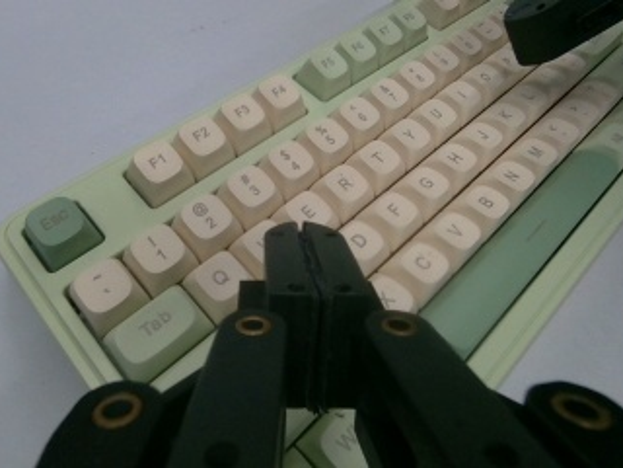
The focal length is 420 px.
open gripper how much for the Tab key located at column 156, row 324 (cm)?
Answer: 1.8 cm
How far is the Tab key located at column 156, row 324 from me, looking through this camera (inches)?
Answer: 4.7 in
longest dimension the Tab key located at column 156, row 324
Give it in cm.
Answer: 2.7 cm
